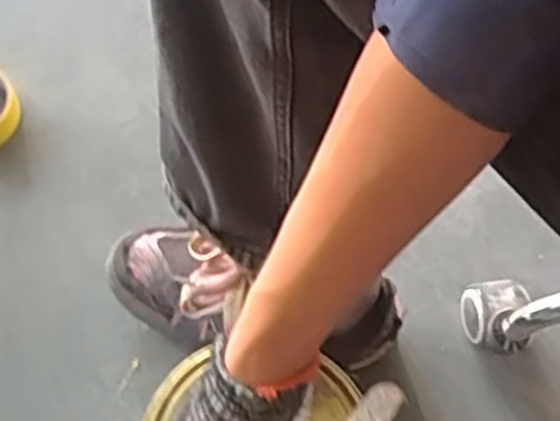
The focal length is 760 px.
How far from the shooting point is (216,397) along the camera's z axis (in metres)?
0.407

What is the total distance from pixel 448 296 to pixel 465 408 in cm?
10.6

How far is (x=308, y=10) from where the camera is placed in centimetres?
40.8

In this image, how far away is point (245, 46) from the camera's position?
17.59 inches

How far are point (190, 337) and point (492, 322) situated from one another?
25.9 centimetres

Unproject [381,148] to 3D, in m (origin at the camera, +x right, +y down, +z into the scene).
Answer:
(0.045, -0.028, 0.345)

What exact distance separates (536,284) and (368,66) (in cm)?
45.8

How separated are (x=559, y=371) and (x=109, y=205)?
0.447m

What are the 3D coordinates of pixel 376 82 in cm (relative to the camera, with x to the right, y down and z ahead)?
(4.2, -5.6, 33.8)

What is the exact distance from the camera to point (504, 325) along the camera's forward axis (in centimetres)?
64.1

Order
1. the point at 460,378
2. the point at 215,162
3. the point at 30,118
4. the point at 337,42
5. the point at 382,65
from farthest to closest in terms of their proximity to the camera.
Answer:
the point at 30,118
the point at 460,378
the point at 215,162
the point at 337,42
the point at 382,65

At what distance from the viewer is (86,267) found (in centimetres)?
71.1

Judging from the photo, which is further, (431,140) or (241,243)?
(241,243)

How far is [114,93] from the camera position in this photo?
798 millimetres

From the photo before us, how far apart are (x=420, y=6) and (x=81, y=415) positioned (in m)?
0.488

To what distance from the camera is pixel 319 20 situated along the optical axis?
0.412m

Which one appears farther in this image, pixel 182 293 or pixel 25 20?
pixel 25 20

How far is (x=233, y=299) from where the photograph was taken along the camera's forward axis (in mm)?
597

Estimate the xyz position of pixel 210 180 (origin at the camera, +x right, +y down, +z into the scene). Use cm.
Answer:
(-4.8, -2.1, 52.5)

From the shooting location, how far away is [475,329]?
2.205 feet

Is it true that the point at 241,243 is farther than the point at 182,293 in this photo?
No

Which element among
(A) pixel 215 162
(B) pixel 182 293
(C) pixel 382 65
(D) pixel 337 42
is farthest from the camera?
(B) pixel 182 293

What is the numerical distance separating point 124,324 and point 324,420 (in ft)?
0.742
